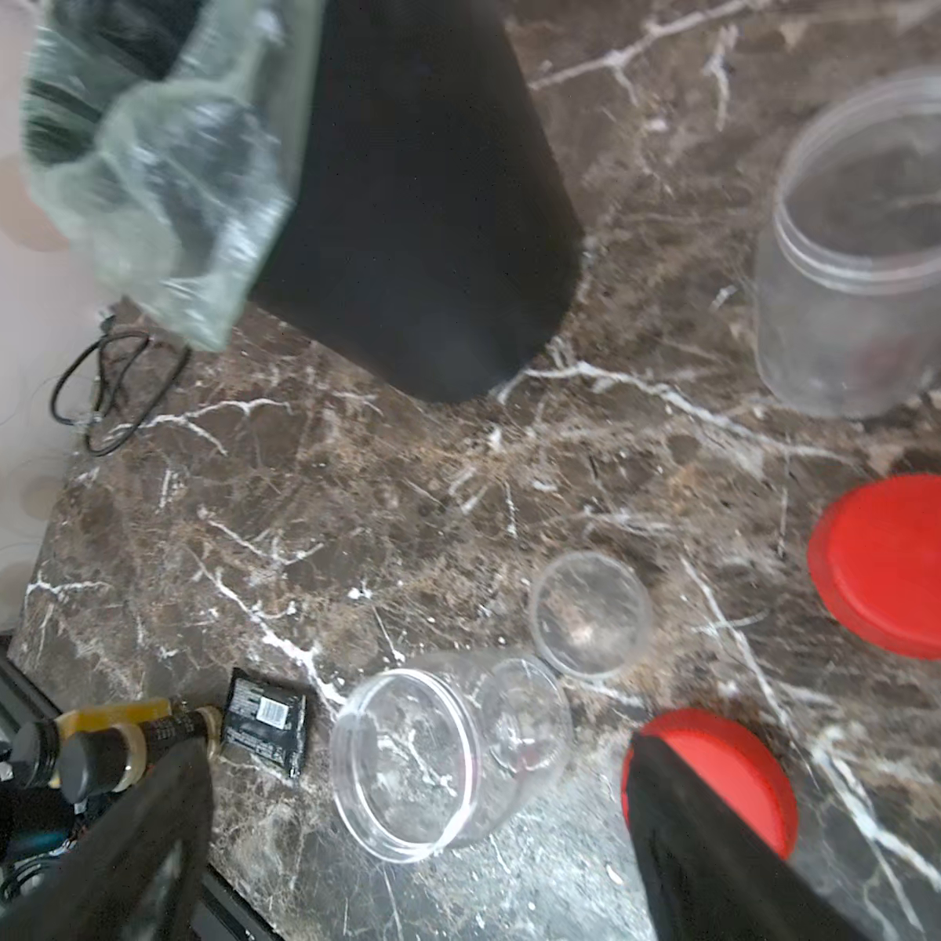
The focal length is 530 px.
<question>In a straight line, how far is the red lid at column 924, row 557 from the fingertips, in millimetres? A rough figure will do.</question>
<answer>232 mm</answer>
